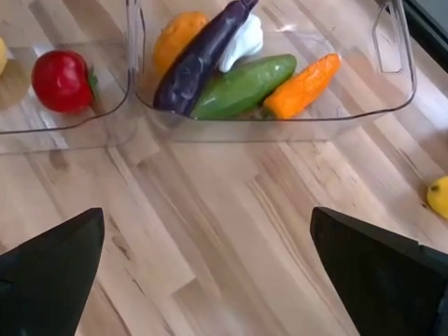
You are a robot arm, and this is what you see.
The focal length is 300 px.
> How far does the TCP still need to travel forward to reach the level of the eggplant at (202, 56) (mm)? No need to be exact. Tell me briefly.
That'd be 227mm.
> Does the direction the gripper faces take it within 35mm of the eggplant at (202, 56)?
Nope
